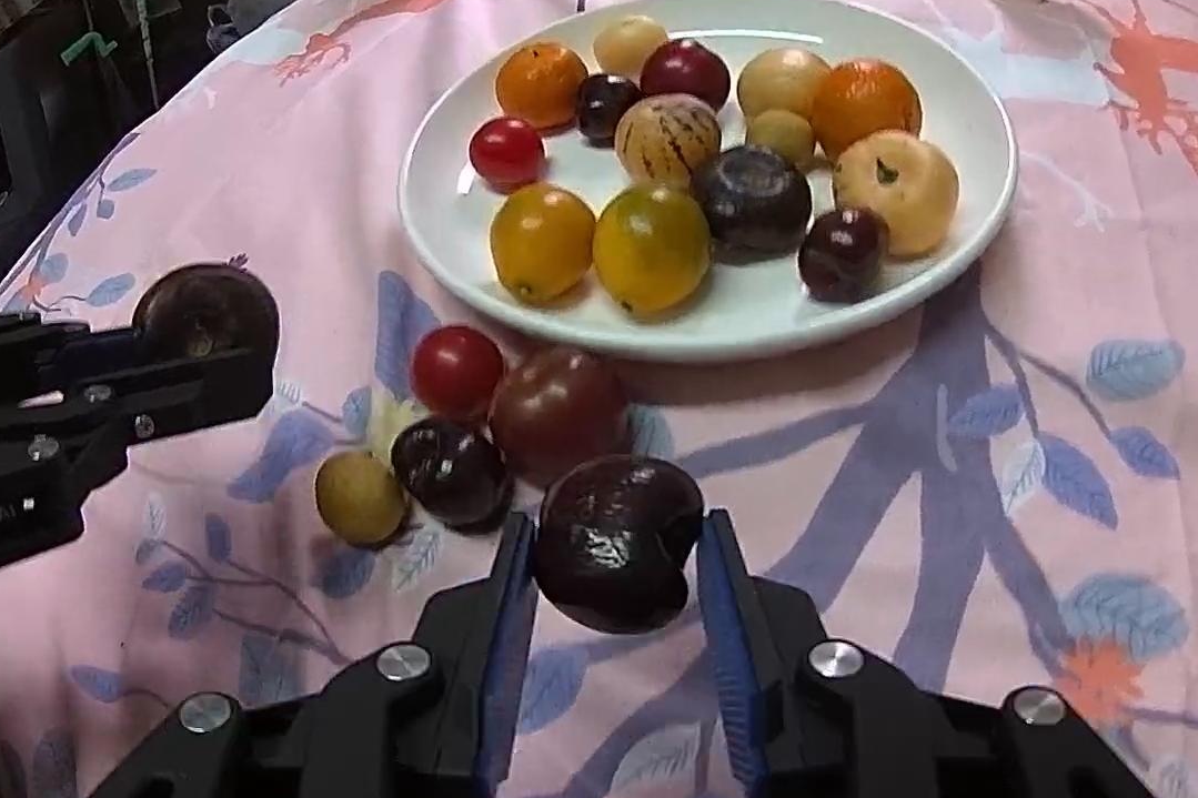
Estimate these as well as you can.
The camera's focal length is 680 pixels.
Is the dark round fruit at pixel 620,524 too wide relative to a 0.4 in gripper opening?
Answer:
Yes
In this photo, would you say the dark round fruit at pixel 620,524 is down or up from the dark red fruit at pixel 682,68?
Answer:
Down
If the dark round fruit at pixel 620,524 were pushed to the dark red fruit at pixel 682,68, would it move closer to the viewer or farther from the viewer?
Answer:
Farther
